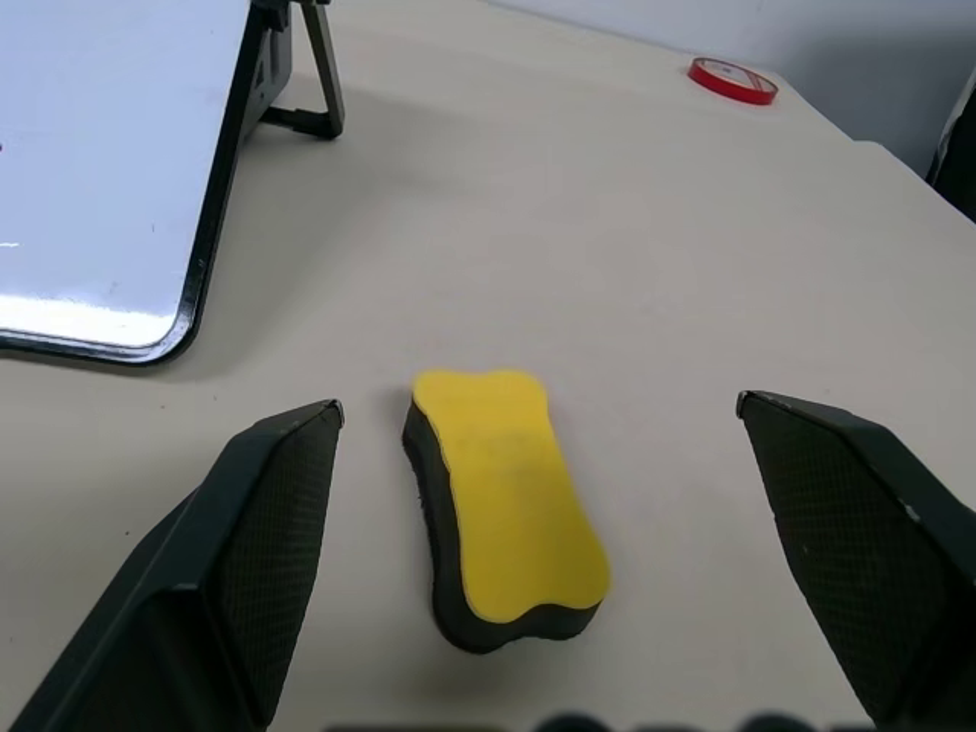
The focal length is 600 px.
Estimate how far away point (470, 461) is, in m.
0.14
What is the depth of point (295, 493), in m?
0.08
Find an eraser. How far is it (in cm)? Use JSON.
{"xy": [504, 523], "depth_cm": 12.7}
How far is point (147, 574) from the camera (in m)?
0.06
